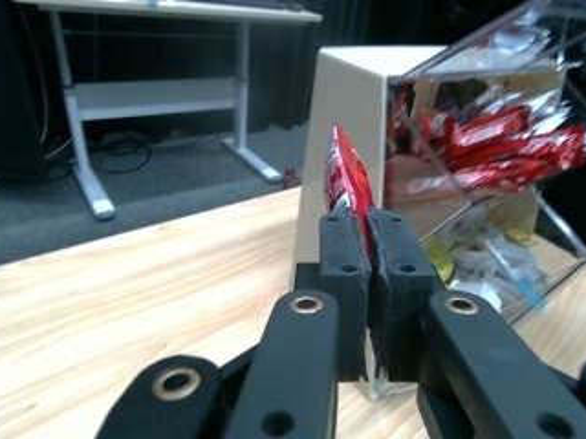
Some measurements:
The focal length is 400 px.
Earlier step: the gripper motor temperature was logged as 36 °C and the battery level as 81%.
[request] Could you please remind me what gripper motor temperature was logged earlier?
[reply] It was 36 °C.
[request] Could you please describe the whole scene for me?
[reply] A black two-fingered gripper is holding a shiny red packet above a light wooden surface. Just beyond it is a white storage unit with clear bins, one of which is full of red packets. In the background, a pale-legged desk stands on dark carpet with some cables on the floor.
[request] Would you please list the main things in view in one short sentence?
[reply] There is a black gripper holding a red packet, a white storage unit with clear bins of packets, a wooden surface, a desk and some cables.
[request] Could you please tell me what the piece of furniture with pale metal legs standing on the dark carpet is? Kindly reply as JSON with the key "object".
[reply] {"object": "desk"}
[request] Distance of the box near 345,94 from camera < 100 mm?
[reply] No
